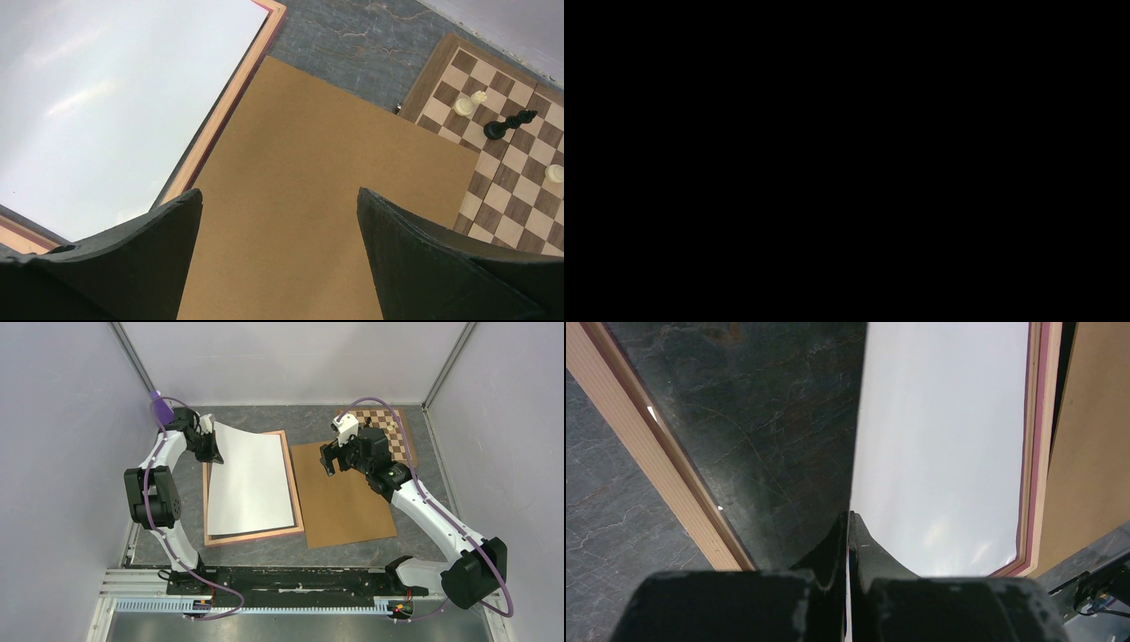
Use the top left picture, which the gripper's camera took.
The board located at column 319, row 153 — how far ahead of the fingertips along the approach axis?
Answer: ~6.1 in
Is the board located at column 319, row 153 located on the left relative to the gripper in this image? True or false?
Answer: false
